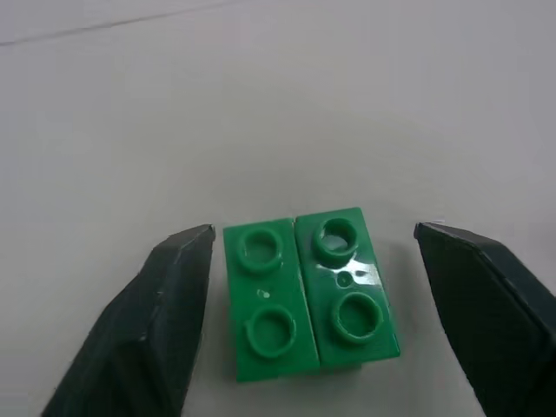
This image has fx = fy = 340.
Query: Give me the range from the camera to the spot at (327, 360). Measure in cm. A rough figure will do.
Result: 8 centimeters.
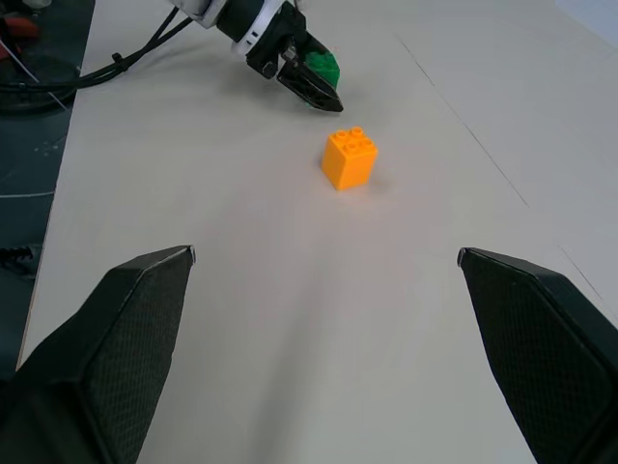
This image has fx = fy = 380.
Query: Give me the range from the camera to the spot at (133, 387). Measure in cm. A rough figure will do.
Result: 7 centimeters.
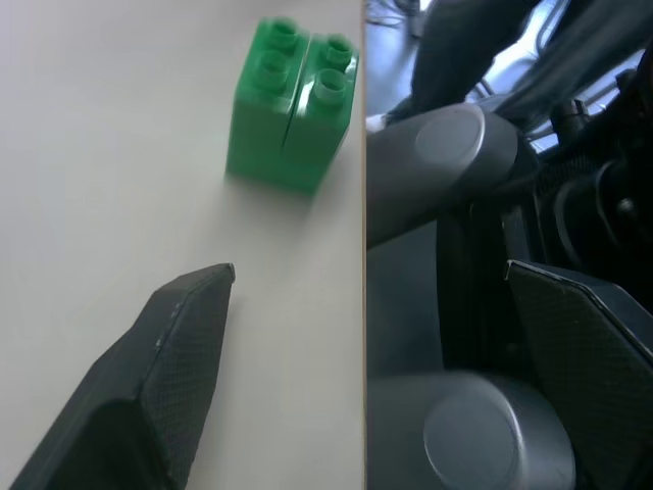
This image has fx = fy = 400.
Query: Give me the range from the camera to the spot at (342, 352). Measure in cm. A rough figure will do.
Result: 12 centimeters.
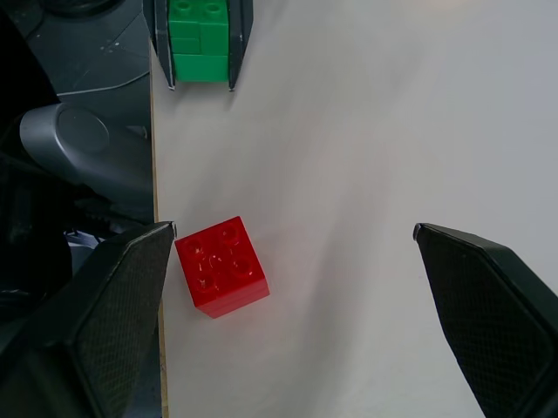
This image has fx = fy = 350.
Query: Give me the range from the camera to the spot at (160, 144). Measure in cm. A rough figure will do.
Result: 23 centimeters.
